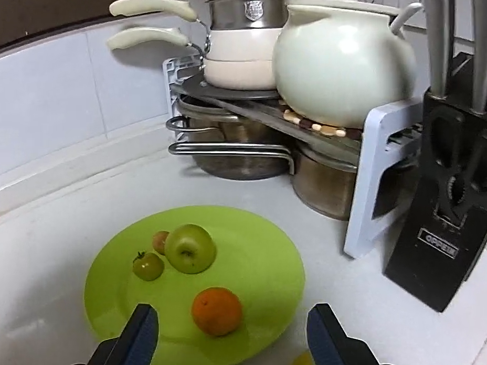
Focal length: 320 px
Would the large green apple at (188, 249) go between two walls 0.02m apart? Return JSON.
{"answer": false}

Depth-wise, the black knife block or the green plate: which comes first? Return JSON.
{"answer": "black knife block"}

